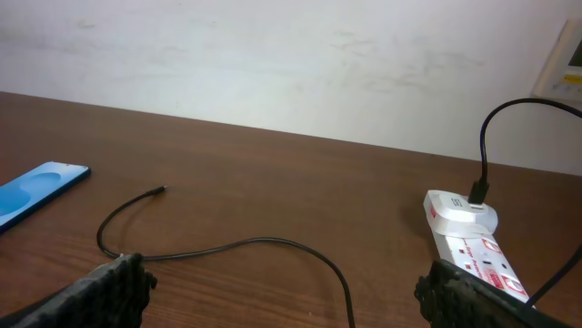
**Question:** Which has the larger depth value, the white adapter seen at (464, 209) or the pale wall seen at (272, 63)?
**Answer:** The pale wall

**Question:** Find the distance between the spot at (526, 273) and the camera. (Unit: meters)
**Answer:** Roughly 0.337m

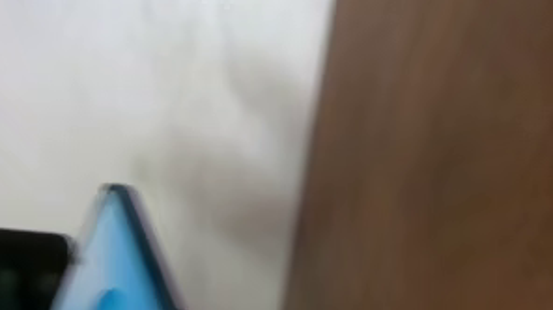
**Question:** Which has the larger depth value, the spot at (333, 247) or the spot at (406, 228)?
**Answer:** The spot at (333, 247)

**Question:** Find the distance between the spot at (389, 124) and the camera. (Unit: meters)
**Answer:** Roughly 0.454m

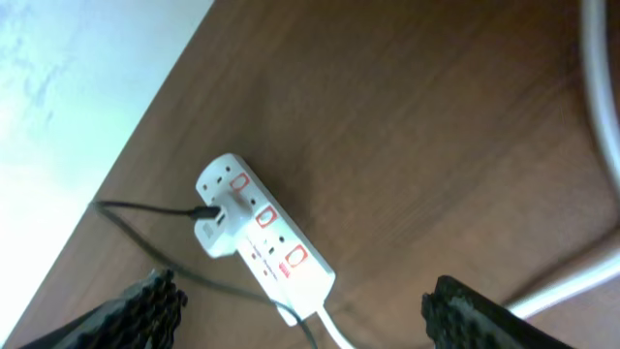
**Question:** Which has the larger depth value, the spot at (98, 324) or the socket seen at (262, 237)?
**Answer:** The socket seen at (262, 237)

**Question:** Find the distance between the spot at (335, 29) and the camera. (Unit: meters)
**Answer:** Roughly 0.367m

